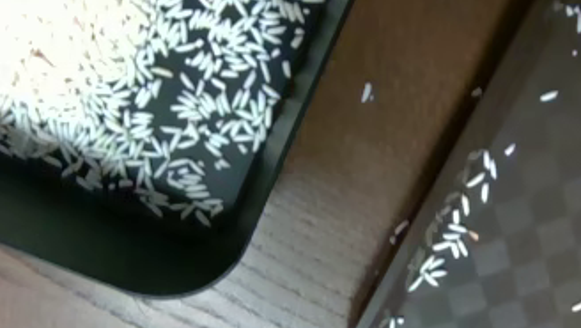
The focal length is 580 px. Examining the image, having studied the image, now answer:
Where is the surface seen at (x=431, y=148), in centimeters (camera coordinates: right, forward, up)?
(4.8, 19.2, 0.5)

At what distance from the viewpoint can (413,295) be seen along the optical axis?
0.197 metres

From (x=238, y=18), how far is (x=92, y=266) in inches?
3.49

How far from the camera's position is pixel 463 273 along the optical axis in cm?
19.5

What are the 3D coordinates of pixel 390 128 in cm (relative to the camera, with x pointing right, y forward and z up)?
(3.4, 19.2, 1.2)

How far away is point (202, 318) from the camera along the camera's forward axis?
20.7 centimetres

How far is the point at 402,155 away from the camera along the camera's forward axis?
0.633 ft

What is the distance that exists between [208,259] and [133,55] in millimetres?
69

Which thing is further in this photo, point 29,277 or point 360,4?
point 29,277

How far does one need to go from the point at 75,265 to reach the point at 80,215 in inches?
0.79

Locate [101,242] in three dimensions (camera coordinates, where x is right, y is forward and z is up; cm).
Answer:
(-5.9, 19.3, -2.5)

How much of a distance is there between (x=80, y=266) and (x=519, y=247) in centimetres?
14.3

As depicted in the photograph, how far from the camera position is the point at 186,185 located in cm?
19.8

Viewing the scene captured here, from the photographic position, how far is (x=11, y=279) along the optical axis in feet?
0.686

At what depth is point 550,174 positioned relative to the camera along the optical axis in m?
0.188

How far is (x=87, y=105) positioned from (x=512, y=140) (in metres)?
0.138

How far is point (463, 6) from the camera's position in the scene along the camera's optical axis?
0.606 ft

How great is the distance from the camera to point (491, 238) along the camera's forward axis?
0.193m

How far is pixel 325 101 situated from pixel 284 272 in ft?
0.198

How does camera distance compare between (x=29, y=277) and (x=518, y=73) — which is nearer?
(x=518, y=73)
